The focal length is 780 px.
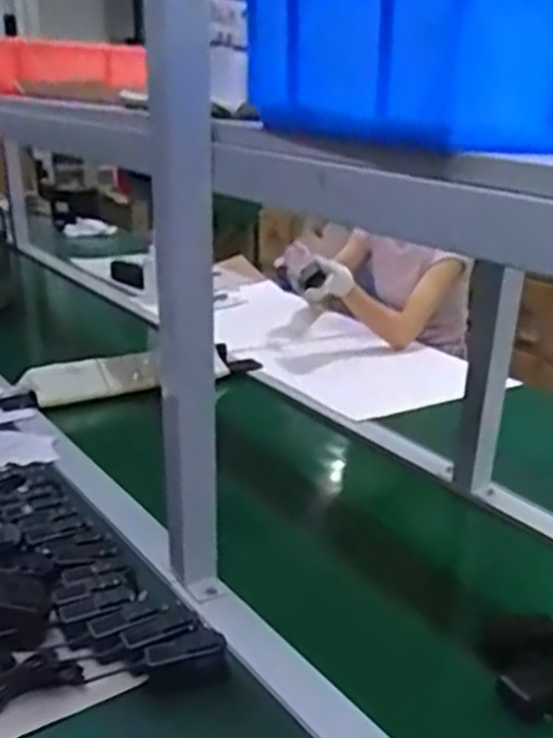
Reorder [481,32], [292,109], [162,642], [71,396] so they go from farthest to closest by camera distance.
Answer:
[71,396] > [162,642] > [292,109] > [481,32]

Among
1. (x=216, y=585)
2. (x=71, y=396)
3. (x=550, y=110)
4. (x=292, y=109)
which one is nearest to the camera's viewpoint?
(x=550, y=110)

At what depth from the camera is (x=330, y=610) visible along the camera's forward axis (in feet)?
3.526

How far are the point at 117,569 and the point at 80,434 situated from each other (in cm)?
60.8

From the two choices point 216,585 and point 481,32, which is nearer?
point 481,32

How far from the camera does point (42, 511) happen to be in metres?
0.907

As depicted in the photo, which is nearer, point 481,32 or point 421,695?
point 481,32

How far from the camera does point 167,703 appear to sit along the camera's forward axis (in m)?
0.658

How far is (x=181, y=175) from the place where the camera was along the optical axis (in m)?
0.734

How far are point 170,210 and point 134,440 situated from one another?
0.709 metres

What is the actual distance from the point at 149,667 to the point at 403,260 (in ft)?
4.089

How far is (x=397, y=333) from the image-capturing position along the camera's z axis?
1.712 metres

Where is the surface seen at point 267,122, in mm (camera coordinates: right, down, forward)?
(-6, -190, 656)

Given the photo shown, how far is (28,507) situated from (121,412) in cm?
48.3

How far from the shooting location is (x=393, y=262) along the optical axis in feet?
5.772

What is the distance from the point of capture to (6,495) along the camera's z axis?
0.947 meters

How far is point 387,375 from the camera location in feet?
5.654

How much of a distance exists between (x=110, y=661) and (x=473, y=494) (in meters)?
0.556

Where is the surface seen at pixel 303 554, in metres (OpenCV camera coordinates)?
(0.038, 0.260, 1.071)

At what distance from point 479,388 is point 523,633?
0.402m

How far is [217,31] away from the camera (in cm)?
82.3

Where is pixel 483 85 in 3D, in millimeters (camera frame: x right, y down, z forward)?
(128, -171, 502)

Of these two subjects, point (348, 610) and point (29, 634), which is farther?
point (348, 610)
